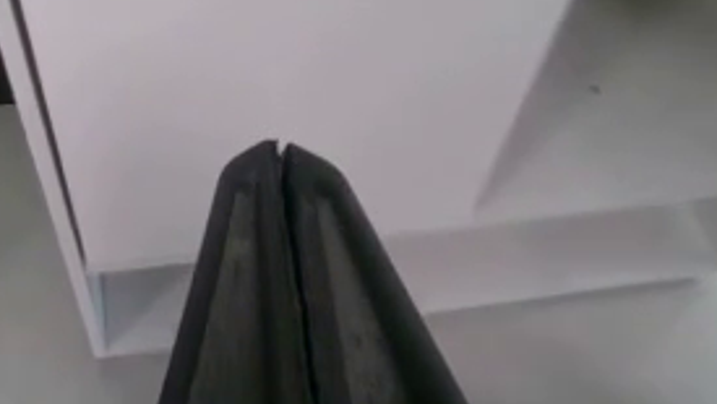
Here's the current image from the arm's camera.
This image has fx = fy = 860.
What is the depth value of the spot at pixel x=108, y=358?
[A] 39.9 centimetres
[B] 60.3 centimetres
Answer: B
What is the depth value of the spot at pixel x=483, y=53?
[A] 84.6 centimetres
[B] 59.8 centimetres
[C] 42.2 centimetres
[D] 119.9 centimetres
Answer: C
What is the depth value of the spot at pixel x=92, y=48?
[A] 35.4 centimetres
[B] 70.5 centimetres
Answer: A
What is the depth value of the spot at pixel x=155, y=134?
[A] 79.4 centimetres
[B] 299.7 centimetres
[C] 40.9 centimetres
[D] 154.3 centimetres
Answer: C
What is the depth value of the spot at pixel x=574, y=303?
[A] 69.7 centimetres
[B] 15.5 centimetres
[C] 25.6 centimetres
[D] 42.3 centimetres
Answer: A
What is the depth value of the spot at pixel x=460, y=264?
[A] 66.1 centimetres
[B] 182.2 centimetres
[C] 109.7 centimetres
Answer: A
